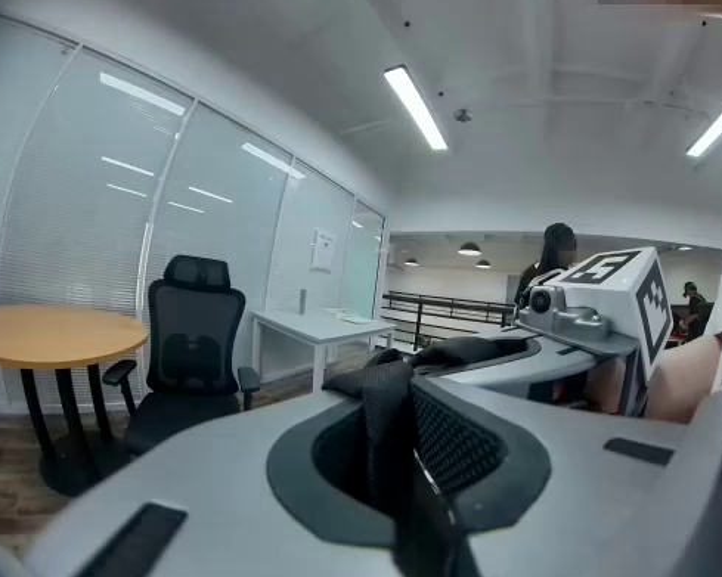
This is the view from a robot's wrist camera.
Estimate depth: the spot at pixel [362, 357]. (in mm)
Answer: That's 3242 millimeters.
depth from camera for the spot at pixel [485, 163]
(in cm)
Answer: 268 centimeters from the camera.
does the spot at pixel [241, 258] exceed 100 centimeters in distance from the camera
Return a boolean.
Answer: true
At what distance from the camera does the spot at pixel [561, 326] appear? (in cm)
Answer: That's 11 centimeters.
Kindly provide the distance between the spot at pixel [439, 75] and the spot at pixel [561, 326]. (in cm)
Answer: I get 308 centimeters.
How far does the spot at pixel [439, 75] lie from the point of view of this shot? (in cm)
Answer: The depth is 181 centimeters.
